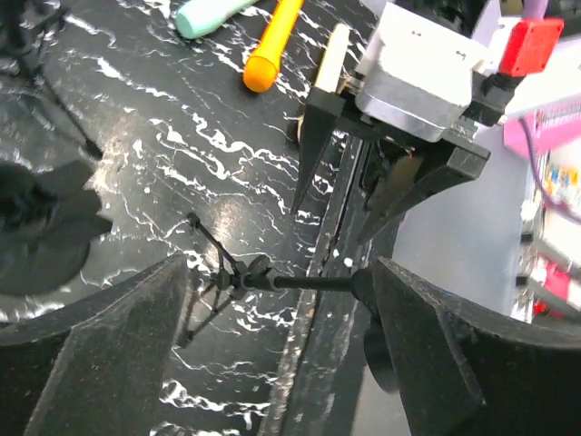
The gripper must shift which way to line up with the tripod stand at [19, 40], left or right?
Left
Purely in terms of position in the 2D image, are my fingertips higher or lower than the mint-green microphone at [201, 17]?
Lower
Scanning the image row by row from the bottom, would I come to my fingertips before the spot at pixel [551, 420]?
No
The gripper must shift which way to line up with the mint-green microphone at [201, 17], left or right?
Left
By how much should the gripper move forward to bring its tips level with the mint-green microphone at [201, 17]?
Approx. 41.9 centimeters
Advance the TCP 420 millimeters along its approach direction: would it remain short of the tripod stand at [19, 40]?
No
